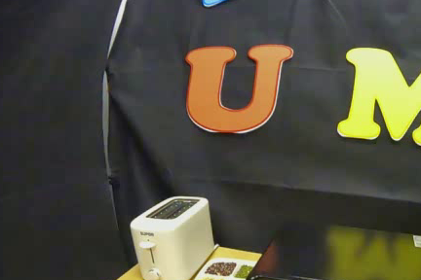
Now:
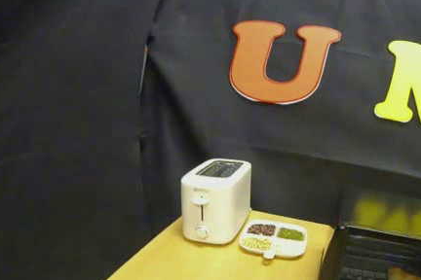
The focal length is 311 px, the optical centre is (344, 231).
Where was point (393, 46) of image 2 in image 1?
[351, 55]
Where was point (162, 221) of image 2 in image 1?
hidden
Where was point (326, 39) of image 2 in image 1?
[278, 57]
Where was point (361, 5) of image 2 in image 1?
[312, 15]
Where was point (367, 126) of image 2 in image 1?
[332, 148]
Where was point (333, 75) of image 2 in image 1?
[290, 95]
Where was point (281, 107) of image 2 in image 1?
[240, 136]
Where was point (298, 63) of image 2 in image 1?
[252, 87]
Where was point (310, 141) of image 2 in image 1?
[272, 169]
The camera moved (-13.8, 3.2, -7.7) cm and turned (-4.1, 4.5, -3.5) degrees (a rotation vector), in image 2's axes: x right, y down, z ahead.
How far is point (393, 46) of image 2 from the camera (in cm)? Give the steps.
Match in image 1: (351, 55)
Lens distortion: too large to triangulate
Depth ≈ 70.4 cm
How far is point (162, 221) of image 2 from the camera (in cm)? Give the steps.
Match in image 1: hidden, so can't triangulate
Depth ≈ 86.8 cm
